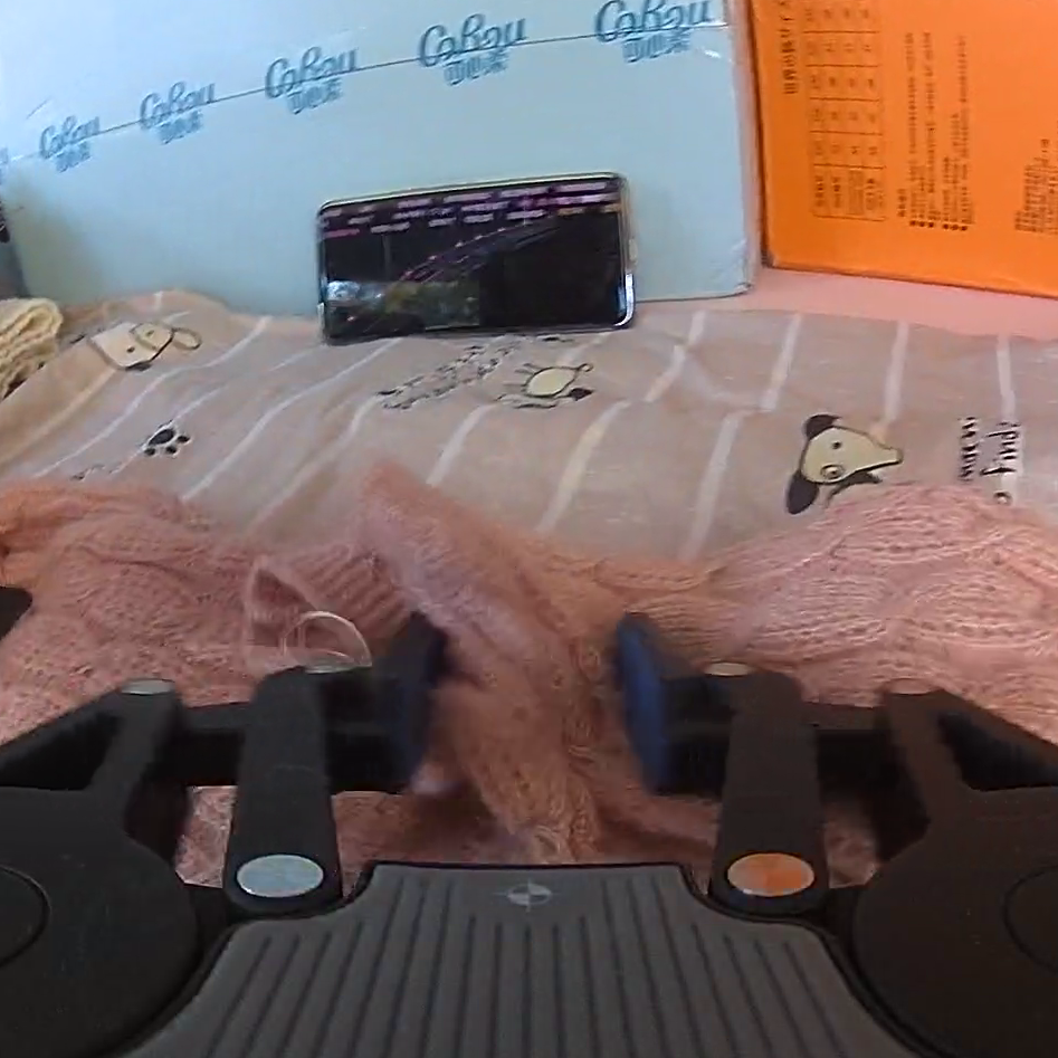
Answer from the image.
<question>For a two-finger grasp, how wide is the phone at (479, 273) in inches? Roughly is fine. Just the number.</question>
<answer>3</answer>
